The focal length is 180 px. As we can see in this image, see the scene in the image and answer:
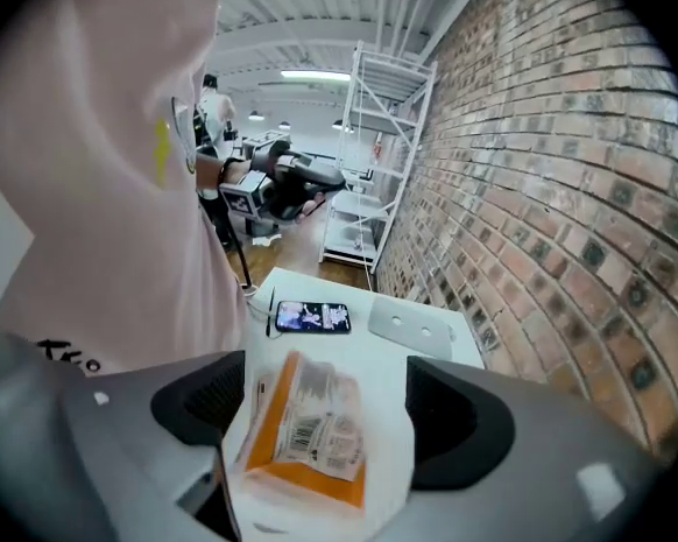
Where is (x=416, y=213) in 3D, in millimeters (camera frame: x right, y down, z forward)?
(492, -360, 1048)

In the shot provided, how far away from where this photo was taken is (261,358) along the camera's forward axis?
0.28 metres

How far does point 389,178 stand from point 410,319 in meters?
1.78

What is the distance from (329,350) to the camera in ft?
1.06

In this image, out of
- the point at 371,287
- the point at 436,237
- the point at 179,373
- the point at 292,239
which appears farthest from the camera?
the point at 292,239

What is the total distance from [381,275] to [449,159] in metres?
1.01

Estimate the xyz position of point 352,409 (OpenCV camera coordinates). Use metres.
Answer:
(0.025, 0.225, 0.243)

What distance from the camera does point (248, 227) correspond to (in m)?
1.94

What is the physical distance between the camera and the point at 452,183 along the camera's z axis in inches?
26.61

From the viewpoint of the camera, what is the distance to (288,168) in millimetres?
229

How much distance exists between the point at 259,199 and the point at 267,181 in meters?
0.03

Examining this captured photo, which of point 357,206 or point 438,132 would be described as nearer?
point 438,132

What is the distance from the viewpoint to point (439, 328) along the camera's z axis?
0.42 metres

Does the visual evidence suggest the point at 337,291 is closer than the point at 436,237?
Yes

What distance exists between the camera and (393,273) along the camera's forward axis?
124.9 centimetres

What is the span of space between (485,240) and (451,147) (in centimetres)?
58.2

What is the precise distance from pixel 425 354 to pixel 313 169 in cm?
41.6

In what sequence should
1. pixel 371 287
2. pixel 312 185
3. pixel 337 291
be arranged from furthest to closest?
pixel 371 287
pixel 337 291
pixel 312 185

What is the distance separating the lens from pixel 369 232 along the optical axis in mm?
2114

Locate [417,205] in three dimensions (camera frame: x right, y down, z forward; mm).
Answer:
(506, -416, 1051)

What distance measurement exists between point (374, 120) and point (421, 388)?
5.875ft

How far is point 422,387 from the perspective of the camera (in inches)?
2.55

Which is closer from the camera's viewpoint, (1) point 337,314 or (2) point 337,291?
(1) point 337,314
